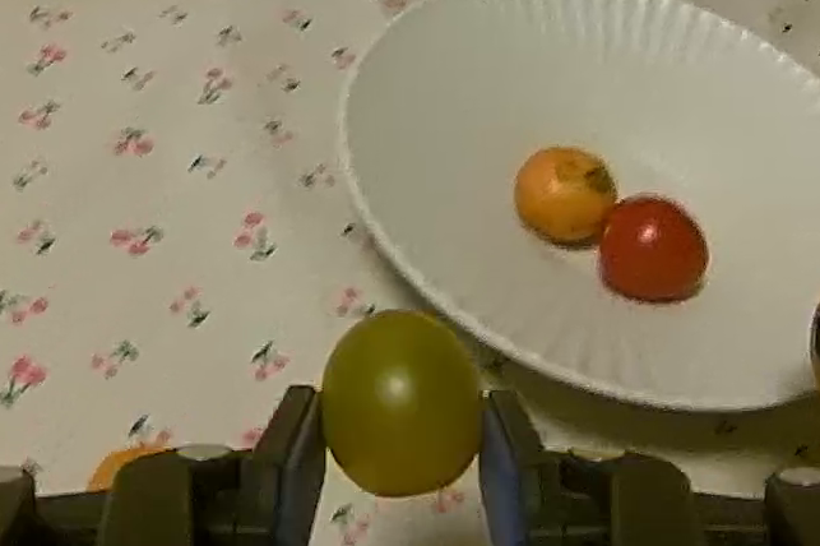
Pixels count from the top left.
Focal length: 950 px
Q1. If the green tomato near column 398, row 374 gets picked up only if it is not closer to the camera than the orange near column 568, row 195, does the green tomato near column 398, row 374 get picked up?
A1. no

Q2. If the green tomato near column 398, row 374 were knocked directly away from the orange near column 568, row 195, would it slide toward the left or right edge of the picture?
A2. left

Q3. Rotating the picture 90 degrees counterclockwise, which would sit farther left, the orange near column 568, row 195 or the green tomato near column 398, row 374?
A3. the orange

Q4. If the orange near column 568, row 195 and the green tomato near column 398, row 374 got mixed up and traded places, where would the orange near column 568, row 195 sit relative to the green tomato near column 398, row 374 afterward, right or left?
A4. left

